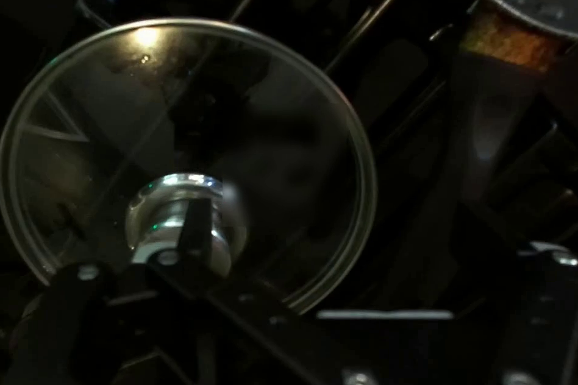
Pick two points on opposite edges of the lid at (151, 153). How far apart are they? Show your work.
Actual size ≈ 18.3 cm
Endpoints: (2, 137), (375, 179)
Size in pixels = √((375 - 2)² + (179 - 137)²) = 375 px
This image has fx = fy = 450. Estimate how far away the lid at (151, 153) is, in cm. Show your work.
Distance from the camera = focal length × actual size / size in pixels = 450 × 18.3 / 375 = 22.0 cm
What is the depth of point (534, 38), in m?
0.17
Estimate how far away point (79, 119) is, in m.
0.22
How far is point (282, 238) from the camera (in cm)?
26.1
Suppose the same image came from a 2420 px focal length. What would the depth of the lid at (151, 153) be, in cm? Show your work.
Distance from the camera = focal length × actual size / size in pixels = 2420 × 18.3 / 375 = 118.1 cm
